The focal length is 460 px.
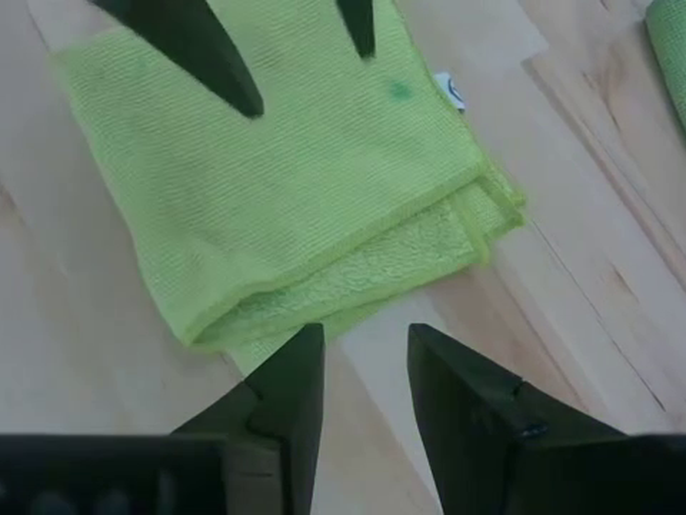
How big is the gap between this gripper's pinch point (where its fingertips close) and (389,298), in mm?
93

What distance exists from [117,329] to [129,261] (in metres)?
0.028

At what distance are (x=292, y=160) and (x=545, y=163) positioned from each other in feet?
0.408

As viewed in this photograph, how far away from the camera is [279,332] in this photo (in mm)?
189

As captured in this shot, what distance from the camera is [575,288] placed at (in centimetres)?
21.8

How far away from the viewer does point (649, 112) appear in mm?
245

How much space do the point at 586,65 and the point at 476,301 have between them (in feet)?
0.465

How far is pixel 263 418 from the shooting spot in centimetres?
6.2

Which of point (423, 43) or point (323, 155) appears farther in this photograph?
point (423, 43)

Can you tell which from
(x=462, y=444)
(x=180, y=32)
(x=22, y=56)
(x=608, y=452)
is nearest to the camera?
(x=608, y=452)

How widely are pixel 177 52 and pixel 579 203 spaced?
0.196m

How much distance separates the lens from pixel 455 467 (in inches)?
3.05

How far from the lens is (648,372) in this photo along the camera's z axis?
21.4 centimetres

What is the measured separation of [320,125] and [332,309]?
7.9 centimetres

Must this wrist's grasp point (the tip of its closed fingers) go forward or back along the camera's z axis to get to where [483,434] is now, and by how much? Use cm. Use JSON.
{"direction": "back", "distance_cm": 4.2}

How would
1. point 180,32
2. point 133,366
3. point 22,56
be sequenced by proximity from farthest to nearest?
point 22,56, point 133,366, point 180,32

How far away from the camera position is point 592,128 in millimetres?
238

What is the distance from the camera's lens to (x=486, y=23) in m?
0.242

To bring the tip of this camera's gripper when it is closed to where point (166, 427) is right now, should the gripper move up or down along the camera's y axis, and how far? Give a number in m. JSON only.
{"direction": "down", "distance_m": 0.047}

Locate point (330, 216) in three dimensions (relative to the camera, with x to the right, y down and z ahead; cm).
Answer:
(-0.5, -1.7, 19.2)

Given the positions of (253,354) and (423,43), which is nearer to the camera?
(253,354)

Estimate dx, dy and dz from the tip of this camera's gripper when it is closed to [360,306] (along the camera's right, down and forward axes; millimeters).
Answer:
(2, 2, 90)

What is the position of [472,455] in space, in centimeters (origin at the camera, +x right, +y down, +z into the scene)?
(2.0, 3.0, 7.1)

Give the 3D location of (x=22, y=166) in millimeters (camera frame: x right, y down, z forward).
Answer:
(-137, -39, 190)

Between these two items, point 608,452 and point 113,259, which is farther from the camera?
point 113,259

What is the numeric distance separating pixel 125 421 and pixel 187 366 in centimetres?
3.1

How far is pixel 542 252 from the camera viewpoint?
8.61 inches
